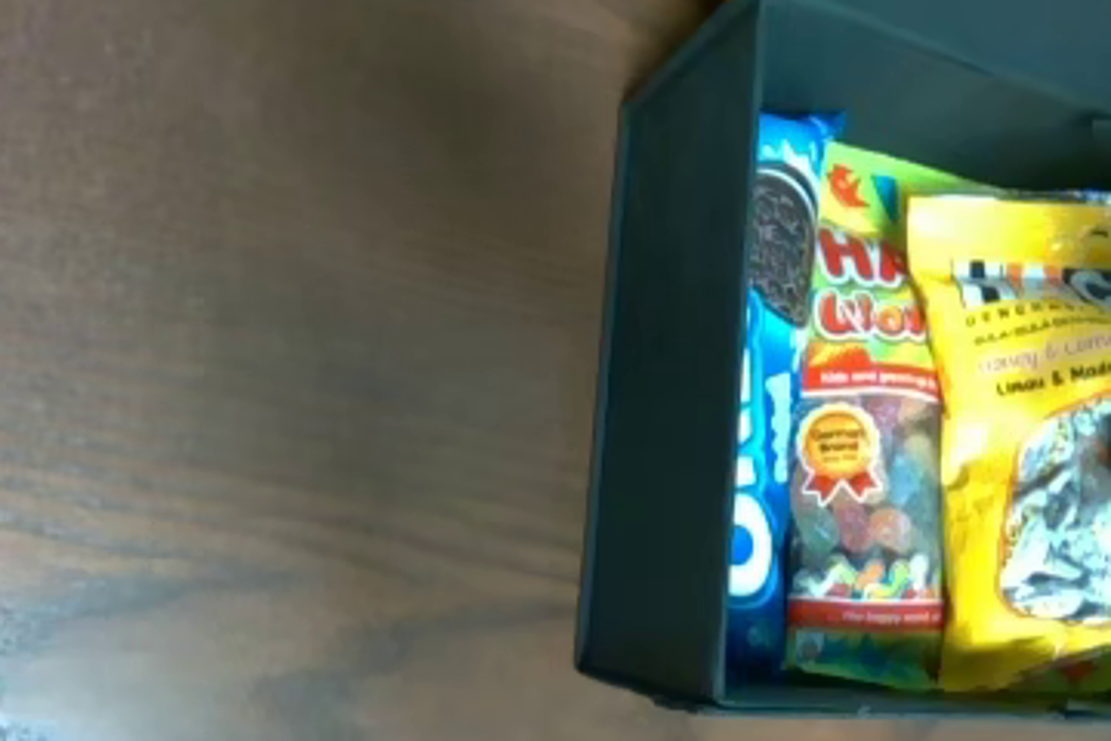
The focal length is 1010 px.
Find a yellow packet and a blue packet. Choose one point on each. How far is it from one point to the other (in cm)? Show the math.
Yellow packet: pixel (1087, 294), depth: about 31.6 cm
Blue packet: pixel (794, 140), depth: about 29.4 cm
Difference in the image plane: about 10.5 cm
Depth difference = 31.6 - 29.4 = 2.2 cm
Straight-line distance = sqrt(difference in the image plane^2 + depth difference^2) = sqrt(10.5^2 + 2.2^2) = 10.7 cm
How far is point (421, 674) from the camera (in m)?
0.289
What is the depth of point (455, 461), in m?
0.297
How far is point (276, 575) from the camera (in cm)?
27.5
